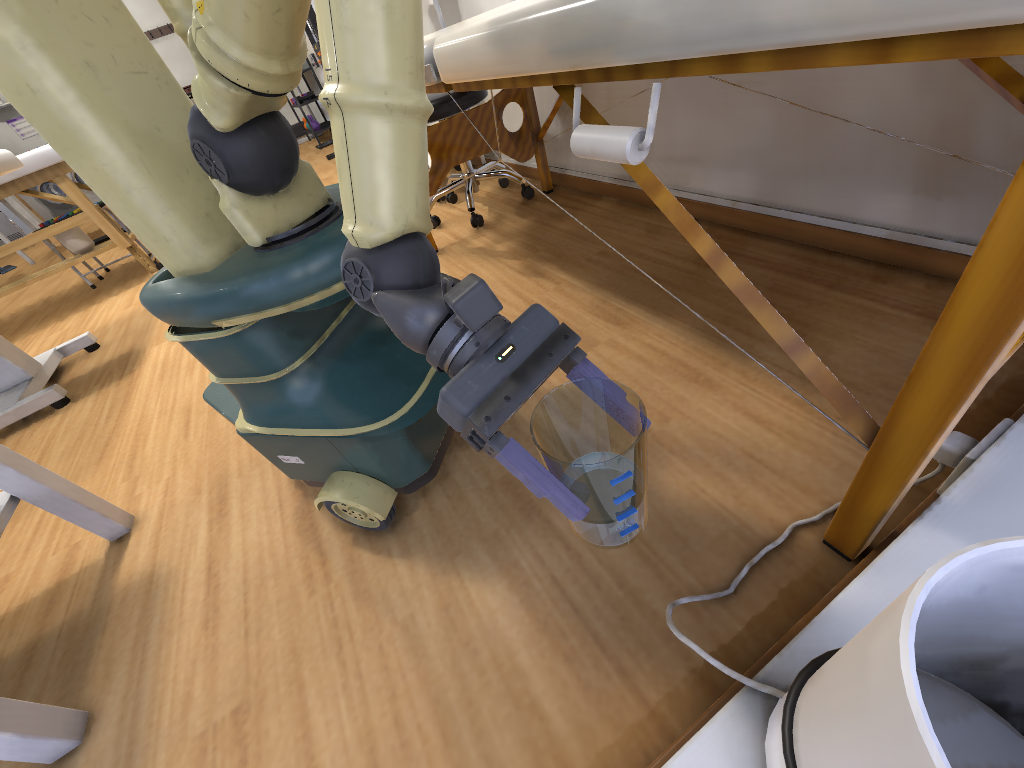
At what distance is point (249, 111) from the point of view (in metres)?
0.436

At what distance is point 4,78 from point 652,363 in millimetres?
1008

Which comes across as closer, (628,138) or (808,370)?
(628,138)

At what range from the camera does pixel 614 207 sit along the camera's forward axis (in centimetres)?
151.6

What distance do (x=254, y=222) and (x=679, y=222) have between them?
530mm

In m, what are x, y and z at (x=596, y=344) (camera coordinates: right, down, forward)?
(0.208, -0.097, 0.999)

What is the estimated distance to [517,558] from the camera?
0.674m

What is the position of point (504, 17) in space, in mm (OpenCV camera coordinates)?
(-9, -451, 499)

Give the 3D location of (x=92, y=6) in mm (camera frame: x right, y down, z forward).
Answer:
(-465, -418, 450)

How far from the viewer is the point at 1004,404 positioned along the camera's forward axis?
0.634 m

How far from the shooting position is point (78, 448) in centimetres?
134.7

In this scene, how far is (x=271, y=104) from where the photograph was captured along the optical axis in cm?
45.8

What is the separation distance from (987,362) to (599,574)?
495mm

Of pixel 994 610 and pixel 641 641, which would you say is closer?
pixel 994 610

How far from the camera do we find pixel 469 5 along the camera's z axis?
5.579 feet

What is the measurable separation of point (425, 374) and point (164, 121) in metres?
0.462

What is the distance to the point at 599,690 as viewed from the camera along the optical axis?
523mm

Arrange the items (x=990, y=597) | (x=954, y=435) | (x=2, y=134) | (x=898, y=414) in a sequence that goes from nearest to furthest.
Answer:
(x=990, y=597) → (x=898, y=414) → (x=954, y=435) → (x=2, y=134)

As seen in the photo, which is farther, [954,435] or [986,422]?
[986,422]

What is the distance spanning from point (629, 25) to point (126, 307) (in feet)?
10.200

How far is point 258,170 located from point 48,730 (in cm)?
90.1

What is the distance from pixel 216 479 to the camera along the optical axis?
103.6 centimetres

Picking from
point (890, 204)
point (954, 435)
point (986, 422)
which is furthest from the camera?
point (890, 204)
